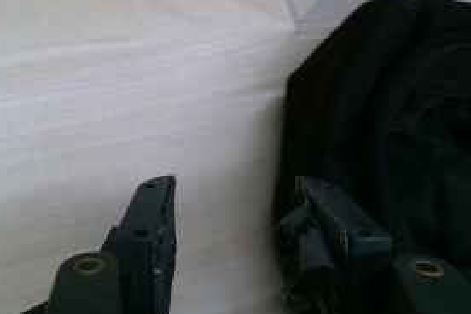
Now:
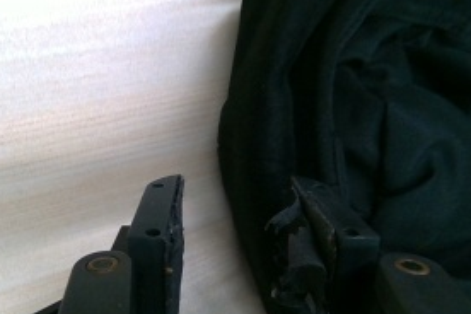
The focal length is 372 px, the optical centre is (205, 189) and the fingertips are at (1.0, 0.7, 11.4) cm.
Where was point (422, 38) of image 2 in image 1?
[459, 110]
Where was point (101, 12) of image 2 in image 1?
[158, 105]
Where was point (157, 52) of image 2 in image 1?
[210, 136]
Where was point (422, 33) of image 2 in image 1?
[458, 106]
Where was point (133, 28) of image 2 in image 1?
[187, 116]
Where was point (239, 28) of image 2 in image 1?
[286, 109]
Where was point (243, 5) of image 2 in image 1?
[287, 90]
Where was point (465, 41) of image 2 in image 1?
out of view
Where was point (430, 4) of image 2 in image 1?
[462, 79]
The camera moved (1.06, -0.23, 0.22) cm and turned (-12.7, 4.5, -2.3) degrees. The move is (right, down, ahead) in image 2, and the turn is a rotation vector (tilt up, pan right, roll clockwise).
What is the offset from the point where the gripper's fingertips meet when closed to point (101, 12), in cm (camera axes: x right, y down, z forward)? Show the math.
Same point in image 1: (158, 105)
Lens distortion: small
Without the rotation = (158, 105) rotated by (12.7, -4.5, 2.3) degrees = (128, 8)
Parallax in x = 128 - 101 = 27 px
Pixels from centre = 128 - 205 = -77 px
Depth = (focal length * move right - pixels from centre * move ahead) / parallax = (372 * 1.06 - (-77) * 0.22) / 27 = (394.32 - (-16.94)) / 27 = 411.26 / 27 = 15.2 cm
Right of the camera = (x - centre x) * depth / focal length = (101 - 205) * 15.2 / 372 = -4.2 cm
Down from the camera = (y - centre y) * depth / focal length = (12 - 189) * 15.2 / 372 = -7.2 cm
From the fingertips = (right, down, depth) - fingertips = (-4.2, -7.2, 15.2) - (1.0, 0.7, 11.4) = (-5.2, -7.9, 3.8) cm
Between the fingers? no
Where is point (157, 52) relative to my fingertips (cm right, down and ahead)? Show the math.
Same point in image 1: (210, 136)
Lens distortion: small
Without the rotation = (210, 136) rotated by (12.7, -4.5, 2.3) degrees = (184, 47)
Parallax in x = 184 - 157 = 27 px
Pixels from centre = 184 - 205 = -21 px
Depth = (focal length * move right - pixels from centre * move ahead) / parallax = (372 * 1.06 - (-21) * 0.22) / 27 = (394.32 - (-4.62)) / 27 = 398.94 / 27 = 14.8 cm
Right of the camera = (x - centre x) * depth / focal length = (157 - 205) * 14.8 / 372 = -1.9 cm
Down from the camera = (y - centre y) * depth / focal length = (52 - 189) * 14.8 / 372 = -5.5 cm
From the fingertips = (right, down, depth) - fingertips = (-1.9, -5.5, 14.8) - (1.0, 0.7, 11.4) = (-2.9, -6.2, 3.4) cm
Between the fingers? no
